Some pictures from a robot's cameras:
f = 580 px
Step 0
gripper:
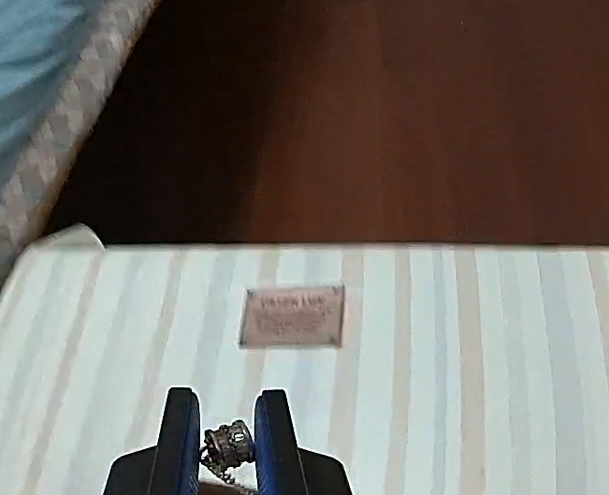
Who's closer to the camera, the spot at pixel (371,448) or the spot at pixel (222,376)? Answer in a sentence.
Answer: The spot at pixel (371,448) sits closer.
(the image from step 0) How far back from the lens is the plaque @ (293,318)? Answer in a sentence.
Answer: The camera is 41.0 centimeters from the plaque @ (293,318).
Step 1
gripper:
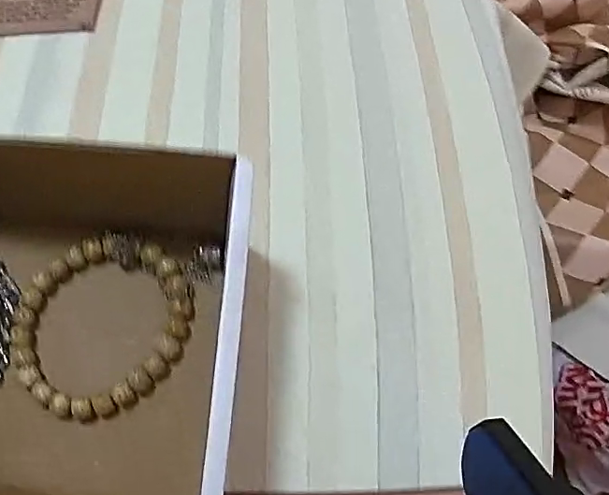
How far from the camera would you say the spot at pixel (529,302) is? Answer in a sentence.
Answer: It's about 25.9 centimeters away.
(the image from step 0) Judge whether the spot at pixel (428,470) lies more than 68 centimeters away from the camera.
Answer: No.
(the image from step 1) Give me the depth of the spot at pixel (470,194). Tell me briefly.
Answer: Approximately 27.7 centimeters.
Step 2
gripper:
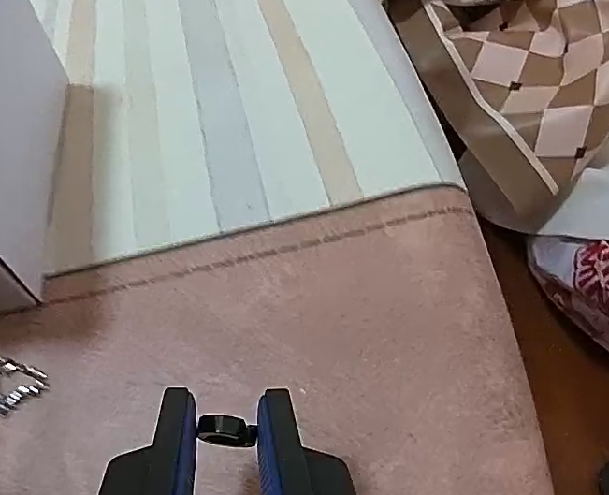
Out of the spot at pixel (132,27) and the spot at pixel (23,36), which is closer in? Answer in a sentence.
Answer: Pretty sure it's the spot at pixel (23,36).
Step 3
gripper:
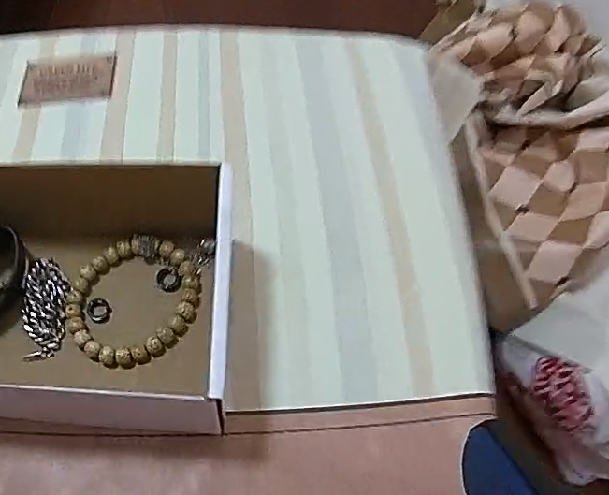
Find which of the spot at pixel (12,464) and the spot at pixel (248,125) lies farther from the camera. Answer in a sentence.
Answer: The spot at pixel (248,125) sits farther back.
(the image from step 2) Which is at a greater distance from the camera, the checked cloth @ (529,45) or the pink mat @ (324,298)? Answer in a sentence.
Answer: It would be the checked cloth.
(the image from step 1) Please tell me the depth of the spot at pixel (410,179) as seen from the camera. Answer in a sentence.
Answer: I'd say 27.5 centimeters.
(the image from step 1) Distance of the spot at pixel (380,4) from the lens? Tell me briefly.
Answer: Looks like 32.1 centimeters.
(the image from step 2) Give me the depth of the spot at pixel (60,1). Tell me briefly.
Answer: Estimated at 28.9 centimeters.
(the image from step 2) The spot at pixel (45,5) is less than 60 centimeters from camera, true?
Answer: Yes.
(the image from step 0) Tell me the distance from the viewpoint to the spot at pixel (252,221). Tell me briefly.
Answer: Somewhere near 109.6 centimeters.
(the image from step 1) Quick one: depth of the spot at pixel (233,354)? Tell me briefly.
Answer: 16.0 centimeters, roughly.
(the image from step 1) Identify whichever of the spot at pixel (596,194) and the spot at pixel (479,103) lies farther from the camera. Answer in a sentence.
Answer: The more distant is the spot at pixel (596,194).
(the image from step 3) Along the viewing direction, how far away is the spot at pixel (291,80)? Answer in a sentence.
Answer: The depth is 41.6 centimeters.
